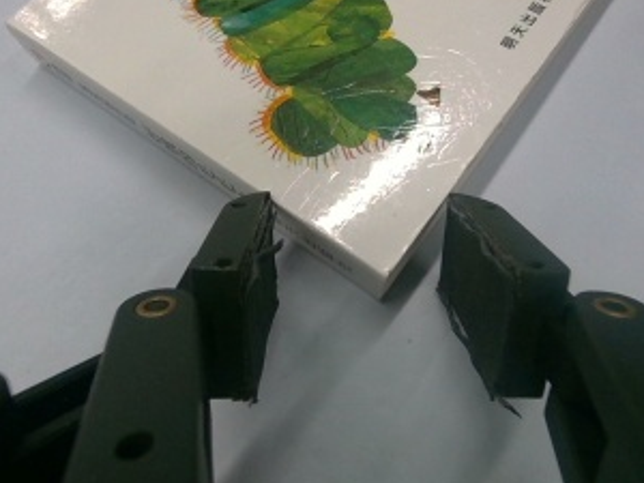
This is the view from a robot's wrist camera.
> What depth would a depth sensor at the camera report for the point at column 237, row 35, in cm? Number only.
11.9
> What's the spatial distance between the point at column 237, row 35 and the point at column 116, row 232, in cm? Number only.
6.0
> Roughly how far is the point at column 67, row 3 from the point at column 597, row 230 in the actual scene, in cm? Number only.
15.2
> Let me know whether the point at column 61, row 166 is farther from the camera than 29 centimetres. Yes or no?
No
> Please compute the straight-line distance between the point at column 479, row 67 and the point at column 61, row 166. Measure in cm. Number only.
11.5
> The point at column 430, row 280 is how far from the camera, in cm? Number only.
11.1
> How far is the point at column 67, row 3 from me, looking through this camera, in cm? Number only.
12.8
